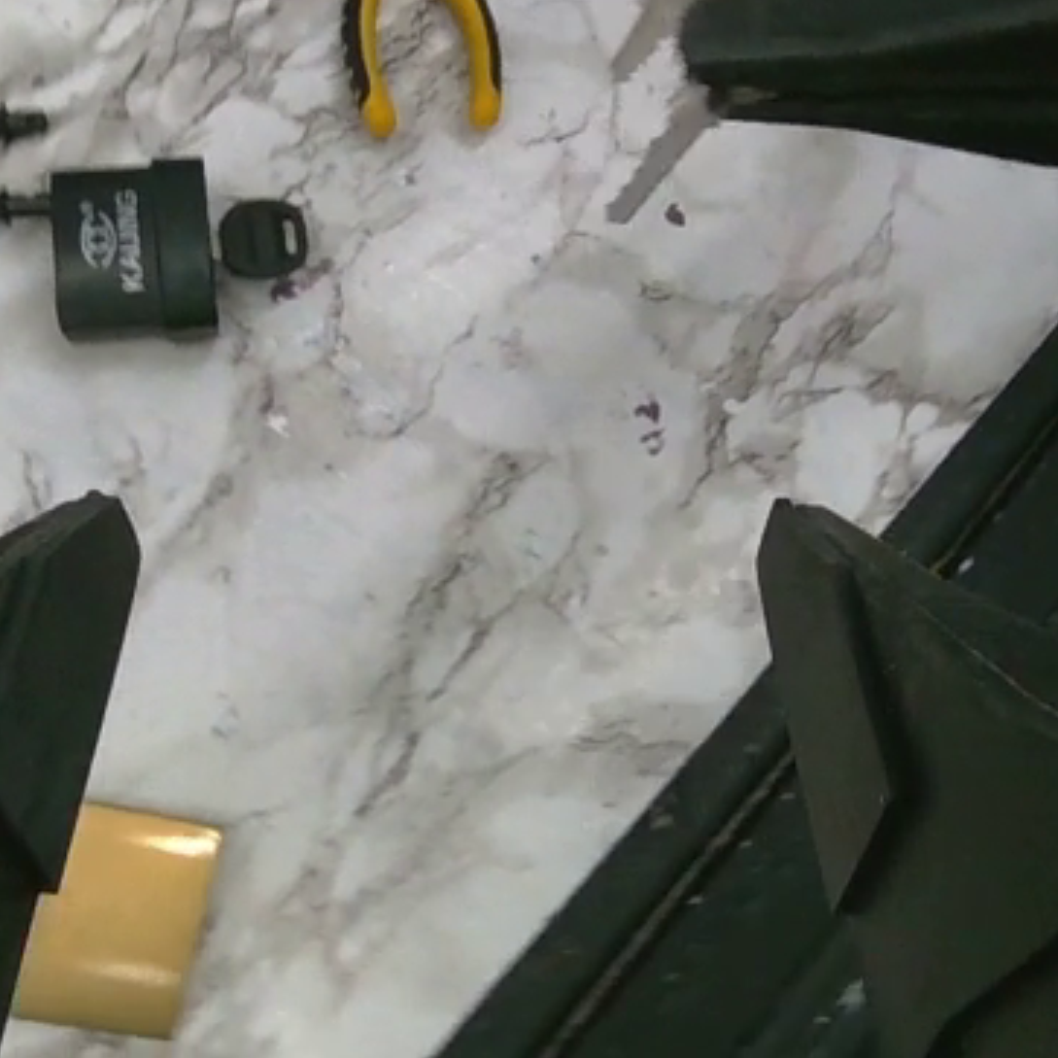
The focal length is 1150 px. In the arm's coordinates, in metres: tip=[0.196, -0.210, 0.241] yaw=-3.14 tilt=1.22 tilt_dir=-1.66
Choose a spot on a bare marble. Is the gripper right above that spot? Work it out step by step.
Bare marble: pixel (450, 494)
Spot straight below the gripper: (295, 672)
Error right in the picture ≈ 0.048 m
Error up in the picture ≈ 0.059 m
Picture right, in the arm's axes = (cos(yaw), sin(yaw)) = (cos(-3.14), sin(-3.14)) = (-1.000, -0.002)
Picture up, in the arm's axes = (-sin(yaw), cos(yaw)) = (0.002, -1.000)
Move = error right × picture right + error up × picture up = 0.048 × (-1.000, -0.002) + 0.059 × (0.002, -1.000) = (-0.048, -0.059) m
New position = tip + move = (0.196, -0.210) + (-0.048, -0.059) = (0.148, -0.269) m
Distance to move = √((-0.048)² + (-0.059)²) = 0.076 m
Lined up (within 0.02 m)? 0.076 ≥ 0.02, so no
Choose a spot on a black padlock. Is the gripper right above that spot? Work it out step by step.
Black padlock: pixel (132, 240)
Spot straight below the gripper: (295, 672)
Error right in the picture ≈ -0.060 m
Error up in the picture ≈ 0.124 m
Picture right, in the arm's axes = (cos(yaw), sin(yaw)) = (cos(-3.14), sin(-3.14)) = (-1.000, -0.002)
Picture up, in the arm's axes = (-sin(yaw), cos(yaw)) = (0.002, -1.000)
Move = error right × picture right + error up × picture up = -0.060 × (-1.000, -0.002) + 0.124 × (0.002, -1.000) = (0.060, -0.124) m
New position = tip + move = (0.196, -0.210) + (0.060, -0.124) = (0.256, -0.334) m
Distance to move = √(0.060² + (-0.124)²) = 0.138 m
Lined up (within 0.02 m)? 0.138 ≥ 0.02, so no
